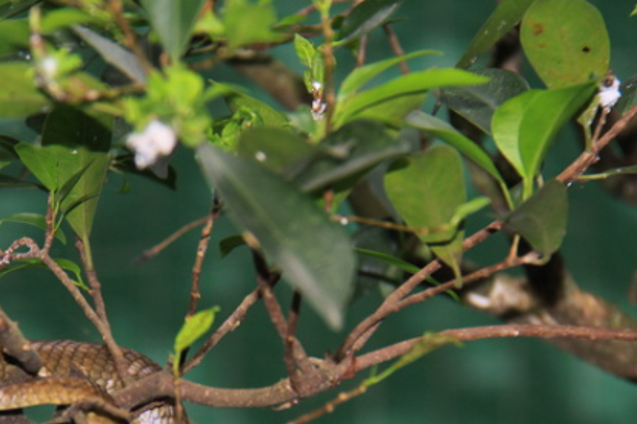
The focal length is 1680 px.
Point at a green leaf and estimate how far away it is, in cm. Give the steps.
Location: (286, 231)
Opposite edges: (208, 145), (348, 300)
Size in the image = sqrt((348 - 208)**2 + (300 - 145)**2) = 209 px
Actual size ~ 9.5 cm
Depth = focal length * actual size / size in the image = 1680 * 9.5 / 209 = 76.4 cm
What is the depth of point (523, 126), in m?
0.89
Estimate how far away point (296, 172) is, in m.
0.80
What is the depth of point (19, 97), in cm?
77.3
